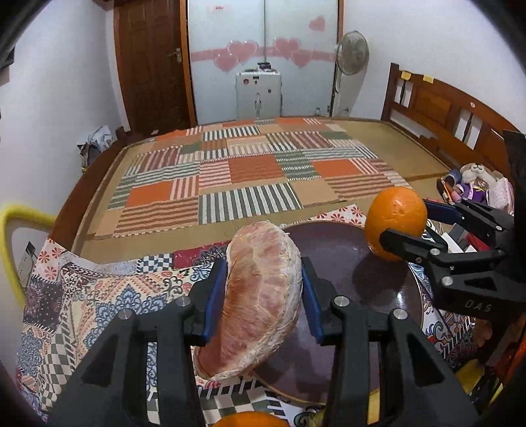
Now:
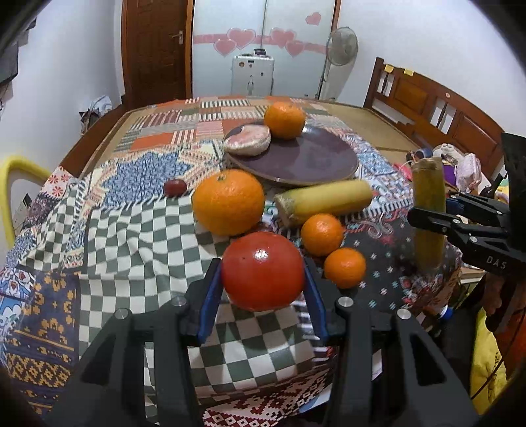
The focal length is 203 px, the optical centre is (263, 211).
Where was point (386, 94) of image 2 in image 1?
[405, 105]
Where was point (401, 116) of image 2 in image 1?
[423, 129]
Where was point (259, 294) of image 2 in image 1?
out of view
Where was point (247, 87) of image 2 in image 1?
[254, 106]
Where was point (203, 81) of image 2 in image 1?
[206, 101]
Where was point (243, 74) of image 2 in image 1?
[249, 92]
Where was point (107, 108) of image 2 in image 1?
[106, 139]
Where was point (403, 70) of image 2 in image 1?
[421, 76]
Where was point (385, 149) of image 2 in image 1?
[415, 179]
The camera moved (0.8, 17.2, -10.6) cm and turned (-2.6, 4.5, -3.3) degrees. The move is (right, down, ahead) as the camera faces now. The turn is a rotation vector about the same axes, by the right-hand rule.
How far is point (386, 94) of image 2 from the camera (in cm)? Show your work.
Match in image 1: (405, 105)
Lens distortion: too large to triangulate
Estimated depth ≈ 120.2 cm
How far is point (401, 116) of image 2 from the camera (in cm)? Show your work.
Match in image 1: (423, 129)
Lens distortion: too large to triangulate
Estimated depth ≈ 113.4 cm
